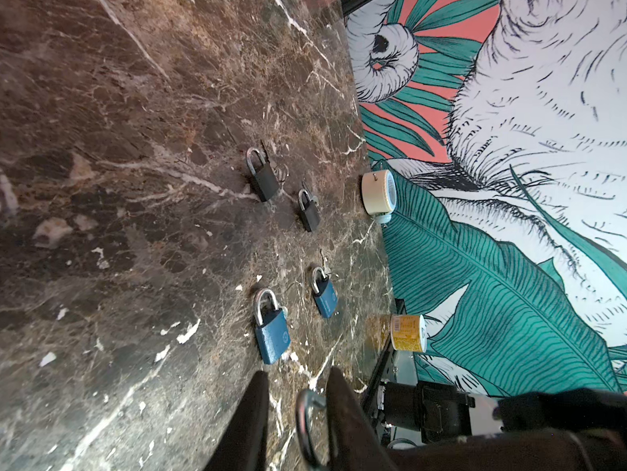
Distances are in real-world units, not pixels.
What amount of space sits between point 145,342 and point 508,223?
707 mm

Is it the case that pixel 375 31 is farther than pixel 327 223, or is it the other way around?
pixel 375 31

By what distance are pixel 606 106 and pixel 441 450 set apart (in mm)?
699

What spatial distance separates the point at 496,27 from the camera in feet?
1.842

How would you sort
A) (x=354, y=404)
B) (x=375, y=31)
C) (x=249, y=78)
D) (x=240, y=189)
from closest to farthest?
(x=354, y=404), (x=240, y=189), (x=249, y=78), (x=375, y=31)

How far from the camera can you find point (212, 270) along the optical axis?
218 mm

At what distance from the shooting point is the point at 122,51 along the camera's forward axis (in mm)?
170

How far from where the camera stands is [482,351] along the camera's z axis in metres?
0.705

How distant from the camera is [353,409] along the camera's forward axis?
75mm

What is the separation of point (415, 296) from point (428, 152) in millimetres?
349

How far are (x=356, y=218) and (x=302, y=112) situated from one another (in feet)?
0.725

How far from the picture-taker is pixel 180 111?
0.206 metres

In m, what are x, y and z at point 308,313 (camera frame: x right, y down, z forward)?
(-0.008, 0.090, 0.339)

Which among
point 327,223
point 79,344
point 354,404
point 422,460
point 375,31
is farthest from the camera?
point 375,31

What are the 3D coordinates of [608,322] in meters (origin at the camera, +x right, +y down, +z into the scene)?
(0.584, 0.161, 0.587)

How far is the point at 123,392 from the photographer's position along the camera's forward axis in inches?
5.98

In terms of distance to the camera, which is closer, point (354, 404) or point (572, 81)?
point (354, 404)

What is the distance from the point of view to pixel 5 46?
0.394 feet

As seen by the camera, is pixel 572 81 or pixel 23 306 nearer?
pixel 23 306

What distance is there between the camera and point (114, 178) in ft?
0.519

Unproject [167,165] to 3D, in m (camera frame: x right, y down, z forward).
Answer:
(-0.108, -0.049, 0.191)

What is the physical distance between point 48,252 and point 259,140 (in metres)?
0.208

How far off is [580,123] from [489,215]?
21.1 cm
